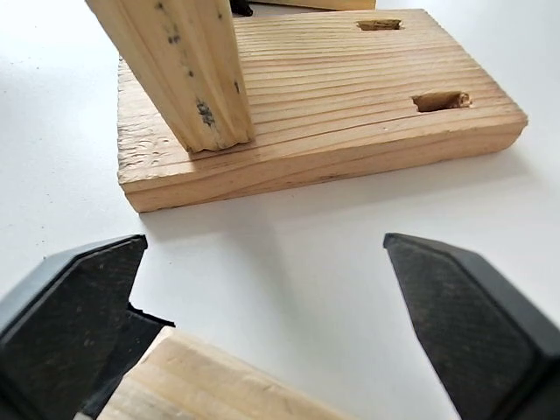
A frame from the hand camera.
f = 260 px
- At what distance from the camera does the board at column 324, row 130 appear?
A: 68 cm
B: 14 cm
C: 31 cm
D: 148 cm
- B
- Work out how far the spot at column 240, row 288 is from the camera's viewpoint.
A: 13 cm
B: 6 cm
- A
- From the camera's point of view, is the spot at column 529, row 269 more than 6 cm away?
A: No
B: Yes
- B
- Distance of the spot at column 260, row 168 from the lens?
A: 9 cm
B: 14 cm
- B
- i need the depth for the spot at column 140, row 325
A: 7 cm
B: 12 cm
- B
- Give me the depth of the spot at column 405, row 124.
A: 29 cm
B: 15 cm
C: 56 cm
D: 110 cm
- B
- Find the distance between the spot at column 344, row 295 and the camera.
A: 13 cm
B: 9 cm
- A
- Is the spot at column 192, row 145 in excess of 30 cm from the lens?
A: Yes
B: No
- B
